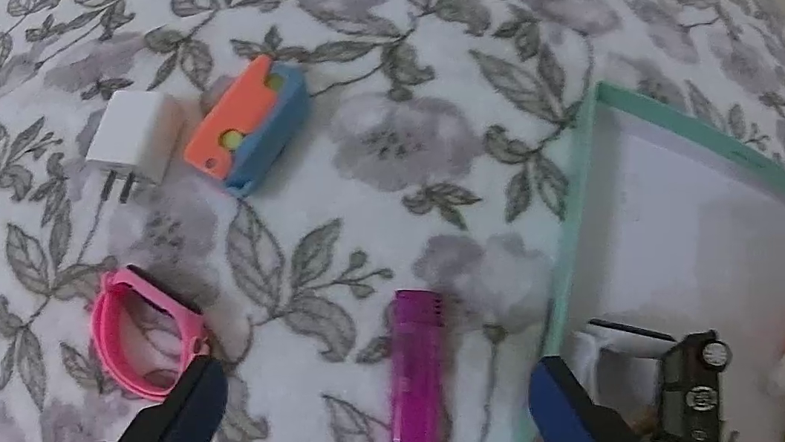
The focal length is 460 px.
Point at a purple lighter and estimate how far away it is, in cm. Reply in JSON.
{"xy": [415, 308], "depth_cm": 19.1}
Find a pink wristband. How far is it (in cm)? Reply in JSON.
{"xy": [131, 278], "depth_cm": 18.7}
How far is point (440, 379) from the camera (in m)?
0.190
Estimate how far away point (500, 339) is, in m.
0.196
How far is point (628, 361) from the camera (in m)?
0.188
